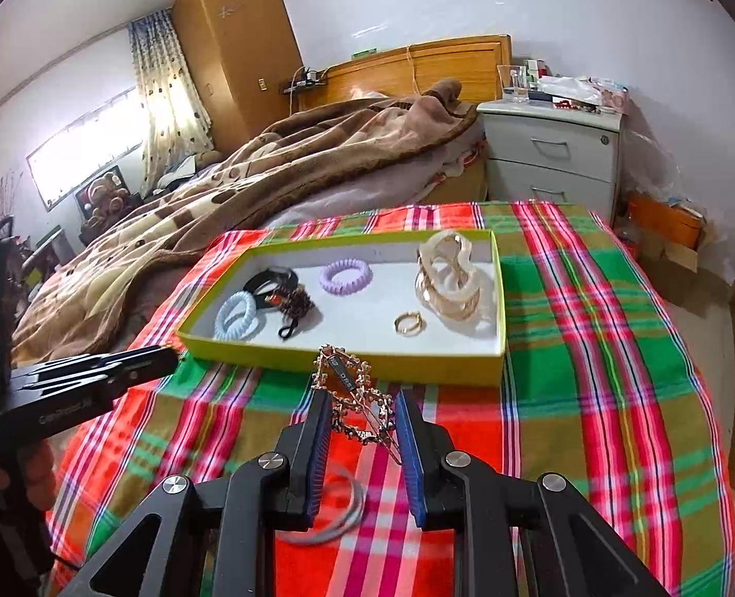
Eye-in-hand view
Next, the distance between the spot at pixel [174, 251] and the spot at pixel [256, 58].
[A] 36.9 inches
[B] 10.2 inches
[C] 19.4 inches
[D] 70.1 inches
[D] 70.1 inches
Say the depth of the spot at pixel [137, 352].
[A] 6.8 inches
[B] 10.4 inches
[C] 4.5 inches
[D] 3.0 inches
[A] 6.8 inches
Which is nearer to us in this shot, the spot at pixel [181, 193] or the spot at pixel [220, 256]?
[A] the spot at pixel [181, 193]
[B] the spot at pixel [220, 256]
[B] the spot at pixel [220, 256]
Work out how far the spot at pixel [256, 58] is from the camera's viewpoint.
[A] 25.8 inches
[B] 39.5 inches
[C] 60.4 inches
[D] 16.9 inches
[C] 60.4 inches
